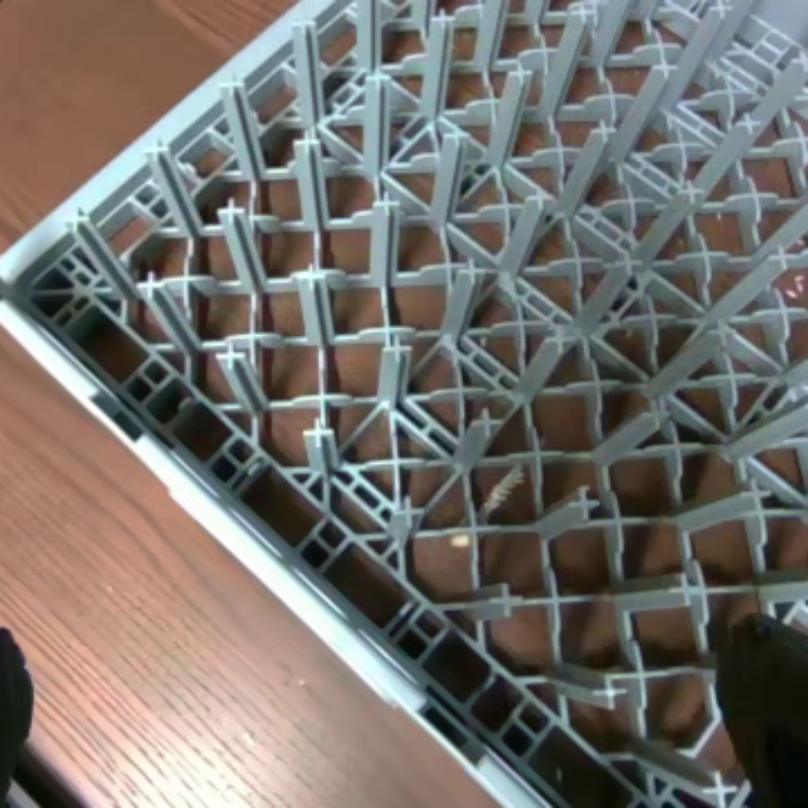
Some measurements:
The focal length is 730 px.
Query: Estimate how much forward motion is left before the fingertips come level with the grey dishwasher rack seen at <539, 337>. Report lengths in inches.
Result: 12.9 in
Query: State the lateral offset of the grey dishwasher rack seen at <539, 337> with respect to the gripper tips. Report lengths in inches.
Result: right 4.1 in
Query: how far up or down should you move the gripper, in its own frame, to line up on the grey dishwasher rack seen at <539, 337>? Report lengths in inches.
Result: down 3.1 in
